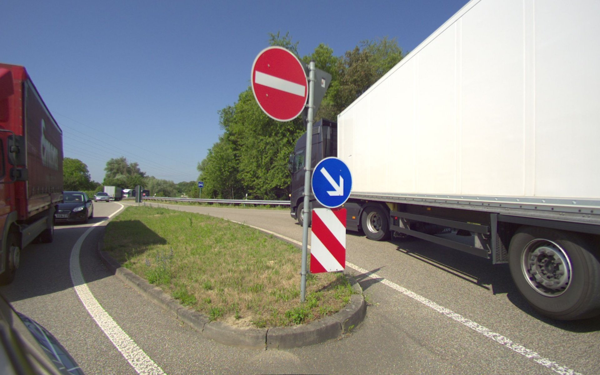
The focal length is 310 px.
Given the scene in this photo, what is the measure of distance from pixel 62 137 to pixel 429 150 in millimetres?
12549

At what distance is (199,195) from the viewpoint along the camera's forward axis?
4690 cm

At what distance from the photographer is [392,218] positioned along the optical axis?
28.1ft

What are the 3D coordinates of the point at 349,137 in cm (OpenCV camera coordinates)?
(186, -161, 1061)

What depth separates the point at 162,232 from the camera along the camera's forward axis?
31.0 feet

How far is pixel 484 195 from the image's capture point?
13.9ft

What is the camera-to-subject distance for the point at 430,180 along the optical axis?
219 inches

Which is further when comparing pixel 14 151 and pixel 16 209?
pixel 16 209

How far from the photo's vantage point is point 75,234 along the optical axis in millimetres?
10835

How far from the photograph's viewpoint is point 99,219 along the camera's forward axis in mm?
17020

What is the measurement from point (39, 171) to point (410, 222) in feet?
28.1

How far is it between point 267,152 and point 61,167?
24217 mm

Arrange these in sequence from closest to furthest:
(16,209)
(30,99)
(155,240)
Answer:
(16,209) → (30,99) → (155,240)

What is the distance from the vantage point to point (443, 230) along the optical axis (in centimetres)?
768

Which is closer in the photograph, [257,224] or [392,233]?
[392,233]

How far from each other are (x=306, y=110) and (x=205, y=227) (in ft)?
28.3

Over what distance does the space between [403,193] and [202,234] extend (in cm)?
583

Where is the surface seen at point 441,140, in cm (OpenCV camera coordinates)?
(242, -75, 519)

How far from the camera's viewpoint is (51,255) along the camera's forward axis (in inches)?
287

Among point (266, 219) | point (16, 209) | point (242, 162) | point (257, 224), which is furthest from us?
point (242, 162)

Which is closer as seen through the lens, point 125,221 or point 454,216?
point 454,216

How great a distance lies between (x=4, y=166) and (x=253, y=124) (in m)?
31.5

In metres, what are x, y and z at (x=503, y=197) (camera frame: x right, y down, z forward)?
(2.61, 0.13, 3.91)
